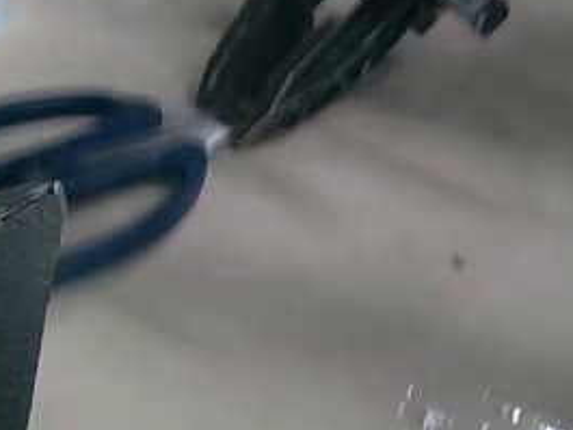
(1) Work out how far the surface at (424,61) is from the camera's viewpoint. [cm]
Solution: 29.4
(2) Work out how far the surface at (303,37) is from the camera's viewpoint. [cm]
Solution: 26.7
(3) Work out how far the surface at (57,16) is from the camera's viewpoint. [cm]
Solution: 28.4
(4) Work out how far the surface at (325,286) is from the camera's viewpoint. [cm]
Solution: 22.9
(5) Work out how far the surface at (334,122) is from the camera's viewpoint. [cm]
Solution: 26.8
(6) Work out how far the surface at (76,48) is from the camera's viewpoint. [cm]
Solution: 27.5
